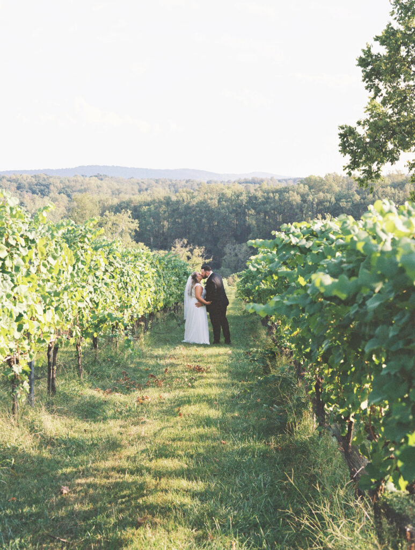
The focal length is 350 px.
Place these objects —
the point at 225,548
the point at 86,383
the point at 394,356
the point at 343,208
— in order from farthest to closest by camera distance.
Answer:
the point at 343,208 → the point at 86,383 → the point at 225,548 → the point at 394,356

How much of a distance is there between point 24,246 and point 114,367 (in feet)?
12.9

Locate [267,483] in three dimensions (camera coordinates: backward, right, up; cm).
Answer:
(-321, 55, -191)

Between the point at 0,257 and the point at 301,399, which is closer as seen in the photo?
the point at 0,257

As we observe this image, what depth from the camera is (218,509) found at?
2.83m

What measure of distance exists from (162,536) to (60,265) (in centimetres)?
326

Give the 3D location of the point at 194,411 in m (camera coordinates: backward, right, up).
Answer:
(-4.88, -0.18, -1.91)

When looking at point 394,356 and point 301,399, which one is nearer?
point 394,356

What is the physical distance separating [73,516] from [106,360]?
4.72 meters

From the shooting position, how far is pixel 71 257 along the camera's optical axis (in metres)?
4.78

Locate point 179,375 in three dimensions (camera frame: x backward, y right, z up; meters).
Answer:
(-6.64, -0.53, -1.90)

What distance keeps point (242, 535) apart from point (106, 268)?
539cm

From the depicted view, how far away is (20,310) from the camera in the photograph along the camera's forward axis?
340 centimetres

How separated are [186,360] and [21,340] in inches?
170

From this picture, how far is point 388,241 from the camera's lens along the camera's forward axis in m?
1.38

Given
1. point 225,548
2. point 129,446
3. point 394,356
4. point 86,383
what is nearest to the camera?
point 394,356

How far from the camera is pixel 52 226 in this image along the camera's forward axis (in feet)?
15.6

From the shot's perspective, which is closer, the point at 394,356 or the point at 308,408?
the point at 394,356

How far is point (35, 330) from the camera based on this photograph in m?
4.12

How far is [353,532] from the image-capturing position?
93.6 inches

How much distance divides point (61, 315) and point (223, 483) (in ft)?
9.03

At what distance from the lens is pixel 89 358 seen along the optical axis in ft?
24.8

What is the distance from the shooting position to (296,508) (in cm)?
288
